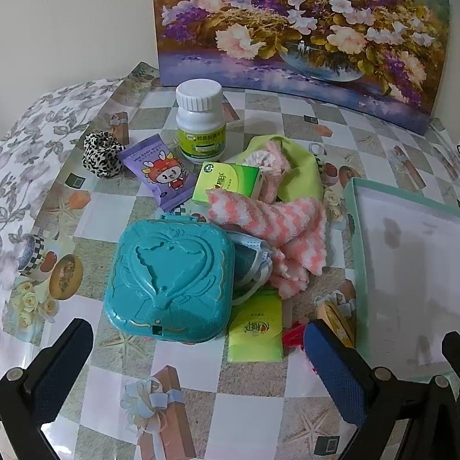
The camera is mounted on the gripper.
**Question:** Direction in the image for moving the pink-and-white fuzzy cloth at [279, 227] to the leopard scrunchie? Answer up or down.
**Answer:** up

**Question:** In this photo, which way must the purple wipes packet at [162, 172] travel vertically to reach the blue face mask: up or down?
**Answer:** down

**Question:** I'm curious, is the teal plastic case at [170, 279] narrower than 13 centimeters? Answer yes or no.
**Answer:** Yes

